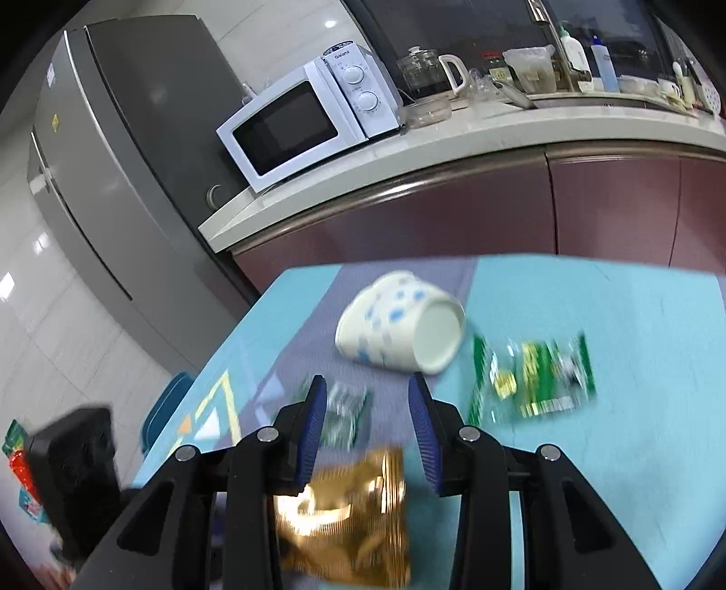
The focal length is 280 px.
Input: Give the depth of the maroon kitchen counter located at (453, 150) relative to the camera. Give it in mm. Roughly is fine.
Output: Estimated at 363 millimetres.
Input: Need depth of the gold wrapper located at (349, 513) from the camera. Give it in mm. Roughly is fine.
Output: 114 millimetres.
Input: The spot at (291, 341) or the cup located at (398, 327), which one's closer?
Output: Closer: the cup located at (398, 327)
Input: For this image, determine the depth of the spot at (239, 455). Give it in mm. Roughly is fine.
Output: Depth: 66 millimetres.
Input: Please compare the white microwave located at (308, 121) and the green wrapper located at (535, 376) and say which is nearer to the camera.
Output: The green wrapper is closer.
